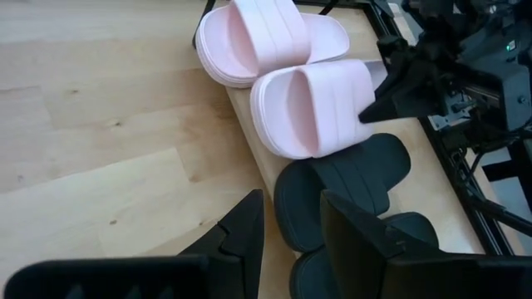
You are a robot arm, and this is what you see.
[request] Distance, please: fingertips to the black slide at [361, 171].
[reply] 20.9 centimetres
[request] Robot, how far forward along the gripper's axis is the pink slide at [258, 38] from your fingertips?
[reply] 21.3 centimetres
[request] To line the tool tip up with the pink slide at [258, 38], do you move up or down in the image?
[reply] up
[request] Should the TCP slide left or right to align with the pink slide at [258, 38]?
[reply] left
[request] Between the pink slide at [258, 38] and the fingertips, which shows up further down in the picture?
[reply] the fingertips
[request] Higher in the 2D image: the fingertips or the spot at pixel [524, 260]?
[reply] the fingertips
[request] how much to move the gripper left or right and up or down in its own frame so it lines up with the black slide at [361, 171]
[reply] right by 9.2 centimetres, then down by 6.6 centimetres
